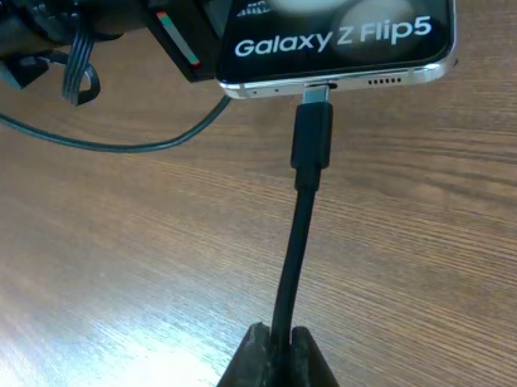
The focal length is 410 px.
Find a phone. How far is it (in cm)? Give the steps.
Pixel: (346, 29)
Endpoints: (224, 35), (455, 35)
Size in the image = 455 − 224 = 231 px
True size ≈ 7.1 cm
Depth = focal length × true size / size in the image = 410 × 7.1 / 231 = 12.6 cm
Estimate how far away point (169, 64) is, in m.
0.409
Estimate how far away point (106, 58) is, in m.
0.486
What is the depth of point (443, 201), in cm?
23.0
